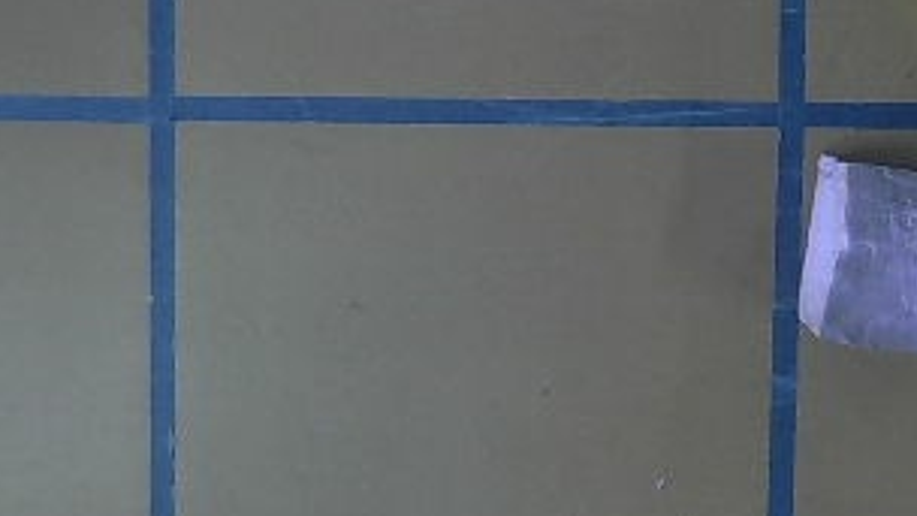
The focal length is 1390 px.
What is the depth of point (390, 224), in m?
0.545
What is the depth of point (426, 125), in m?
0.542
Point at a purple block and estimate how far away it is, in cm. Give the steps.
Position in the image: (900, 261)
Endpoints: (890, 348), (914, 174)
Size in pixels = sqrt((914 - 890)^2 + (348 - 174)^2) = 176 px
Physical size ≈ 6.0 cm
Distance from the camera = focal length * physical size / size in pixels = 1390 * 6.0 / 176 = 47.4 cm
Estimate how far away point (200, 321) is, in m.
0.551
